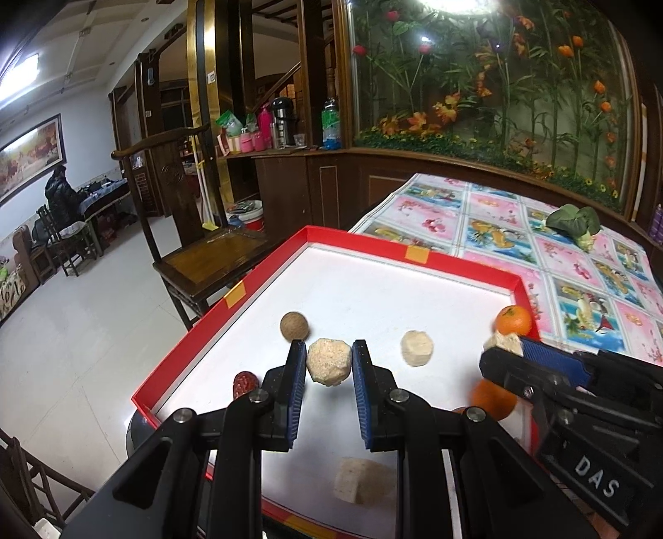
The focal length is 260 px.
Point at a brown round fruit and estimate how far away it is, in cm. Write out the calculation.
Location: (293, 322)
Opposite edges: (280, 328), (308, 324)
Span in the image = √((308 − 280)² + (328 − 324)²) = 28 px
Real span ≈ 2.1 cm
Depth = focal length × real span / span in the image = 260 × 2.1 / 28 = 19.5 cm
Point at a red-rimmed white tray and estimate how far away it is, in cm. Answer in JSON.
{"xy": [355, 287], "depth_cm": 25.2}
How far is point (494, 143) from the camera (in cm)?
99.5
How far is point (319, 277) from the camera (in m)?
0.264
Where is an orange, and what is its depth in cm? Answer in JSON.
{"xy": [514, 319], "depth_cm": 17.2}
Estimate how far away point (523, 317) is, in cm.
17.0
